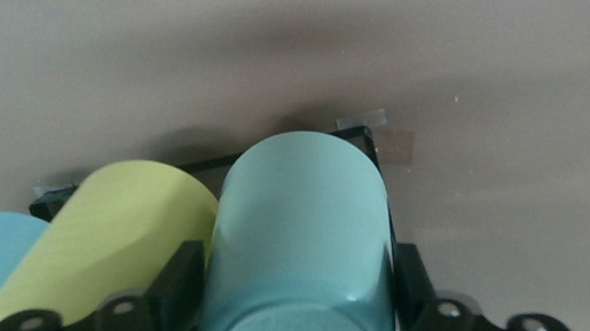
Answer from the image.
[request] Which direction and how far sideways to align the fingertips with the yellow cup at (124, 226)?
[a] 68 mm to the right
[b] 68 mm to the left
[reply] b
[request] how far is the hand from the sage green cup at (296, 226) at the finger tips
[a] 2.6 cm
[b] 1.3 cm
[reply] a
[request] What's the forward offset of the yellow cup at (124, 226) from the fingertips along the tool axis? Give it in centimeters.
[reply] 0.5 cm
